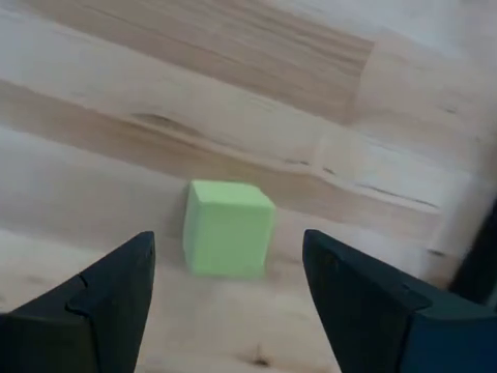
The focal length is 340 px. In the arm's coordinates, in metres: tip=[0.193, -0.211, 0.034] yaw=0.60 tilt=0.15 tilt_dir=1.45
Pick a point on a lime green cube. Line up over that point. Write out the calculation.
Lime green cube: at (226, 228)
Where the gripper would land: (223, 223)
Gap right in the picture ≈ 0.001 m
Gap up in the picture ≈ -0.003 m
Picture right, in the arm's axes = (cos(yaw), sin(yaw)) = (cos(0.60), sin(0.60)) = (0.825, 0.565)
Picture up, in the arm's axes = (-sin(yaw), cos(yaw)) = (-0.565, 0.825)
Move = gap right · picture right + gap up · picture up = 0.001 · (0.825, 0.565) + (-0.003) · (-0.565, 0.825) = (0.003, -0.002) m
New position = tip + move = (0.193, -0.211) + (0.003, -0.002) = (0.196, -0.213) m
Length of the move = √(0.003² + (-0.002)²) = 0.004 m
Already lined up (within 0.02 m)? 0.004 < 0.02, so yes
